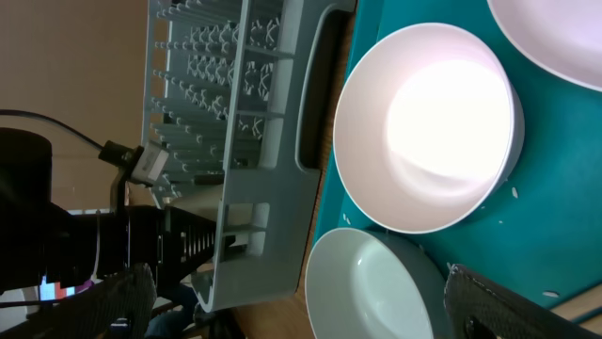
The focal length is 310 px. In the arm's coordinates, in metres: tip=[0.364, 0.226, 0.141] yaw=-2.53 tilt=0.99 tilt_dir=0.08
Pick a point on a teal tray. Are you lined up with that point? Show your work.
Teal tray: at (536, 250)
Where the gripper would land if it went straight down: (493, 228)
Offset right in the picture ≈ 0.022 m
Offset up in the picture ≈ -0.009 m
Picture right, in the arm's axes = (cos(yaw), sin(yaw)) = (cos(-2.53), sin(-2.53)) = (-0.819, -0.574)
Picture up, in the arm's axes = (-sin(yaw), cos(yaw)) = (0.574, -0.819)
Move = offset right · picture right + offset up · picture up = 0.022 · (-0.819, -0.574) + (-0.009) · (0.574, -0.819) = (-0.023, -0.005) m
New position = tip + move = (0.364, 0.226) + (-0.023, -0.005) = (0.341, 0.221) m
Length of the move = √((-0.023)² + (-0.005)²) = 0.024 m
Lined up (within 0.02 m)? 0.024 ≥ 0.02, so no
